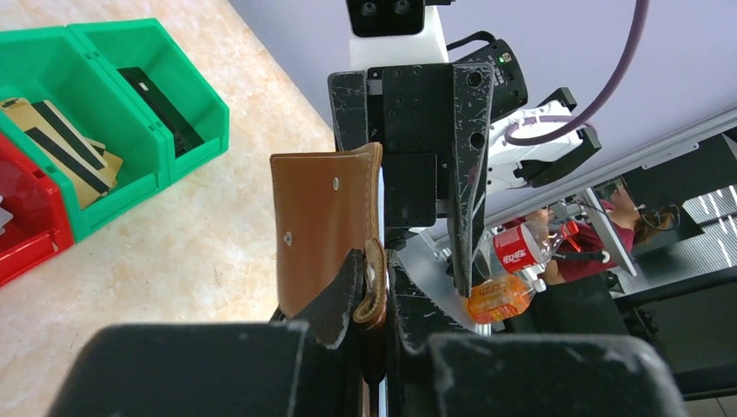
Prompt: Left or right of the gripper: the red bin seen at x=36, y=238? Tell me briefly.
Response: Left, I think.

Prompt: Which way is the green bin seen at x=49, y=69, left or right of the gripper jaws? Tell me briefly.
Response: It's left for the green bin seen at x=49, y=69.

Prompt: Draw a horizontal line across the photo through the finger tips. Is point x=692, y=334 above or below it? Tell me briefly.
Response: In the photo, point x=692, y=334 is below the finger tips.

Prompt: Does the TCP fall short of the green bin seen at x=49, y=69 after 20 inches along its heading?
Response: nope

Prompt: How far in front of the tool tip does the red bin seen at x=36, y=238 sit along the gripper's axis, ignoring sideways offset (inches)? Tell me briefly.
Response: Around 3.9 inches forward.

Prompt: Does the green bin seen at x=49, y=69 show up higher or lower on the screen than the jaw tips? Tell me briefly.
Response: In the photo, the green bin seen at x=49, y=69 appears higher than the jaw tips.

